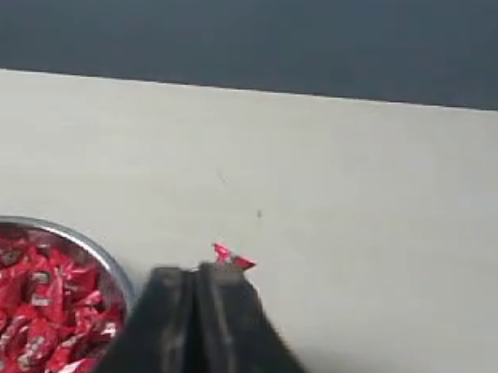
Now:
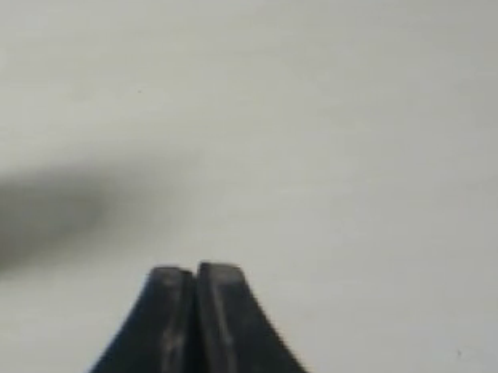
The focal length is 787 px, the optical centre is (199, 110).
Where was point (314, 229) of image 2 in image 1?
out of view
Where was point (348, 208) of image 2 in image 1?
out of view
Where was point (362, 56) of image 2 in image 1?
out of view
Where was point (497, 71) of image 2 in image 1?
out of view
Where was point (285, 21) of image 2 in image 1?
out of view
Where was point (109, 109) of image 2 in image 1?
[359, 301]
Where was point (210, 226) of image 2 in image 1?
out of view
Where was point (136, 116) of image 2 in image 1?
[381, 314]
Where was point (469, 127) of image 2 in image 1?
out of view
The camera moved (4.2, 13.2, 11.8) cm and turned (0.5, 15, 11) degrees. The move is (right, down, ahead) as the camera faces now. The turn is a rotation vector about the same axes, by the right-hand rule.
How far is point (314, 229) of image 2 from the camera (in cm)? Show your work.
Same point in image 1: out of view, so can't triangulate
Estimated depth ≈ 37.9 cm
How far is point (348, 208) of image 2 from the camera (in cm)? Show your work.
Same point in image 1: out of view, so can't triangulate
Estimated depth ≈ 38.9 cm
